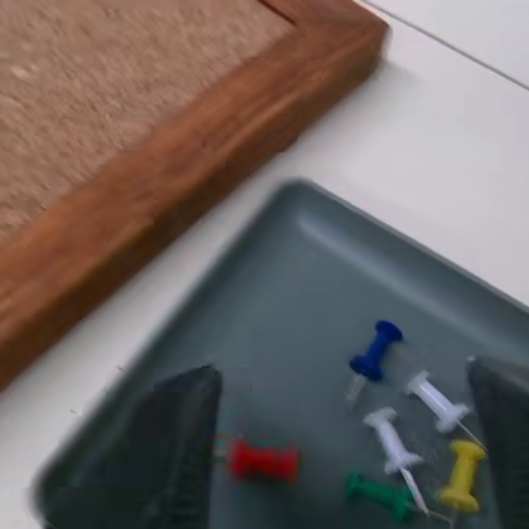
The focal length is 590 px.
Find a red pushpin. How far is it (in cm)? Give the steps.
Location: (260, 461)
Edges: (228, 457), (297, 467)
Span in the image = sqrt((297 - 228)**2 + (467 - 457)**2) = 70 px
Actual span ~ 1.5 cm
Distance = focal length * actual span / span in the image = 590 * 1.5 / 70 = 12.6 cm
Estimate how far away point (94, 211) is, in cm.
12.7
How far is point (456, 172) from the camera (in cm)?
16.4
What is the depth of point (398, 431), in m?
0.130
